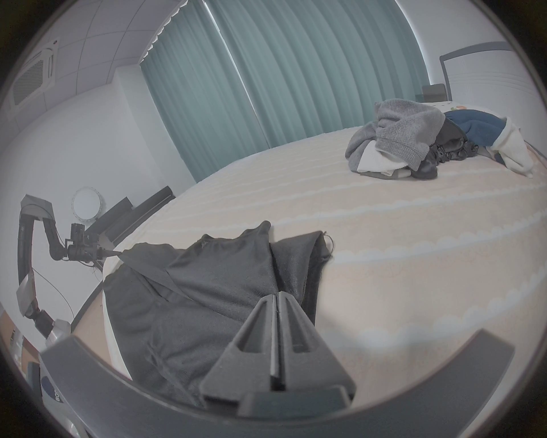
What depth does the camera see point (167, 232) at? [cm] Roughly 44.1 cm
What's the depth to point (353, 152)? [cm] Roughly 32.7 cm
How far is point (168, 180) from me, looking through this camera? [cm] Roughly 202.8 cm
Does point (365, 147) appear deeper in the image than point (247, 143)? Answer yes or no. No
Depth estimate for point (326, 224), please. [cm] Roughly 19.1 cm
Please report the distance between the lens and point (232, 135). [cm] Roughly 159.2 cm
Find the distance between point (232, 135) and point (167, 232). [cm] Roughly 156.4 cm
